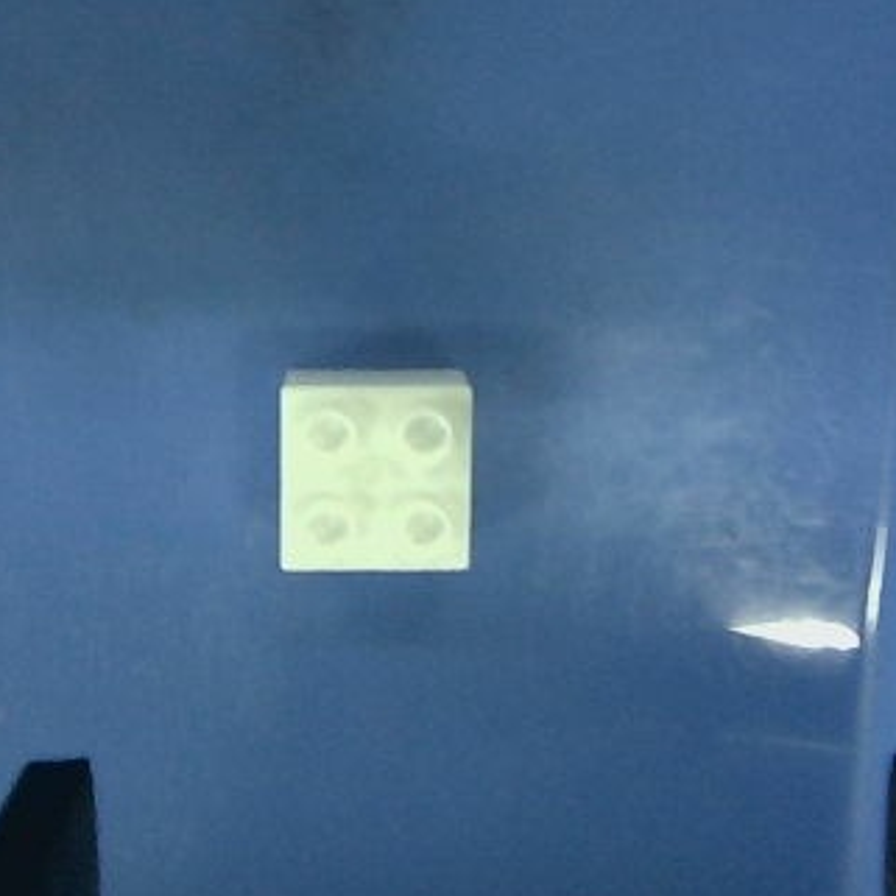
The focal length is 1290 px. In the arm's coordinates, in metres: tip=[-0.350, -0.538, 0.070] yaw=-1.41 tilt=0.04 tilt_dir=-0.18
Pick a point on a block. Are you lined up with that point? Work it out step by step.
Block: pixel (378, 442)
Spot straight below the gripper: (455, 563)
Error right in the image: about -0.015 m
Error up in the image: about 0.028 m
Image right, in the arm's axes = (cos(yaw), sin(yaw)) = (cos(-1.41), sin(-1.41)) = (0.160, -0.987)
Image up, in the arm's axes = (-sin(yaw), cos(yaw)) = (0.987, 0.160)
Move = error right * image right + error up * image up = -0.015 * (0.160, -0.987) + 0.028 * (0.987, 0.160) = (0.025, 0.019) m
Goal = tip + move = (-0.350, -0.538) + (0.025, 0.019) = (-0.325, -0.519) m
Length of the move = sqrt(0.025^2 + 0.019^2) = 0.031 m
Lined up (within 0.02 m)? 0.031 >= 0.02, so no
